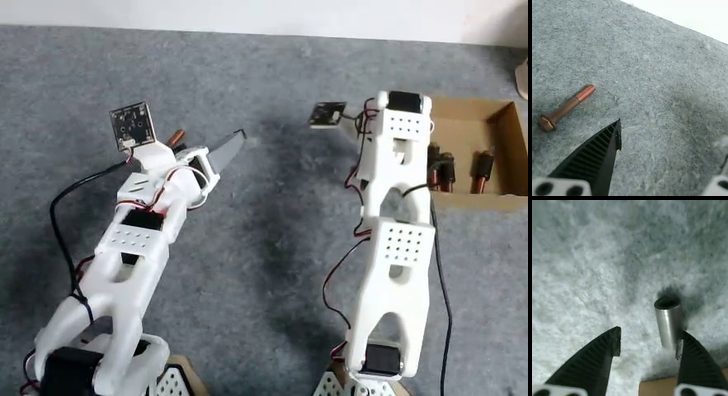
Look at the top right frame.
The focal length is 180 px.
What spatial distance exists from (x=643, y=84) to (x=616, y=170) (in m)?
0.123

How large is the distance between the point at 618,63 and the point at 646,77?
0.045m

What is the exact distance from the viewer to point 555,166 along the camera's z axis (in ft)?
0.573

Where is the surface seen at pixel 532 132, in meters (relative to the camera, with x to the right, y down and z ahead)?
(-0.095, 0.034, 0.182)

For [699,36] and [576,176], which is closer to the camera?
[576,176]

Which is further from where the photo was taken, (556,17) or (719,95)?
(719,95)

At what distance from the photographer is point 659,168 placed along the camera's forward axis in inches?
8.14

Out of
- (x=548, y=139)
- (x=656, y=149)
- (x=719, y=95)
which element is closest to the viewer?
(x=548, y=139)

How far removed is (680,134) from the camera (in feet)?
0.782

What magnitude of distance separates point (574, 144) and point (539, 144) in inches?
1.25

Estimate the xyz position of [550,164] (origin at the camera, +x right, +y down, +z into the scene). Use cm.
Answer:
(-7.4, 6.2, 17.4)

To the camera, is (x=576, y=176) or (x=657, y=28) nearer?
(x=576, y=176)

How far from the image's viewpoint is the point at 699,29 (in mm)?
368

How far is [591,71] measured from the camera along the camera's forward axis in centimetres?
24.2

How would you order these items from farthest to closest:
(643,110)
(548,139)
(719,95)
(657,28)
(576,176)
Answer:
(657,28)
(719,95)
(643,110)
(548,139)
(576,176)

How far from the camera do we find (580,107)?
0.695ft

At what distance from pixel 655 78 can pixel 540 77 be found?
152mm

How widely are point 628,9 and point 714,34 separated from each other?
183mm

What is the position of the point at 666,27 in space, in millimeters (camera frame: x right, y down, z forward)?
(67, -132, 344)

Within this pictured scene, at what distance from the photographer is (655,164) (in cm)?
20.8

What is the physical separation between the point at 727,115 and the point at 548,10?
310 millimetres

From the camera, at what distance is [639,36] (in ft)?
1.010

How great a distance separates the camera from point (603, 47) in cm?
26.9
